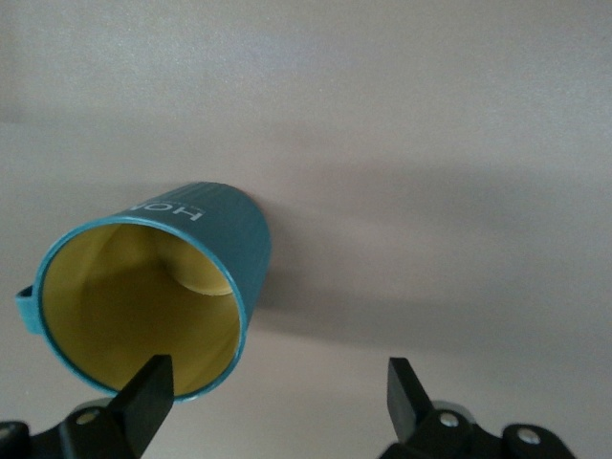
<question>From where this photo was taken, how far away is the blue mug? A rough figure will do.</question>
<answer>approximately 244 mm</answer>
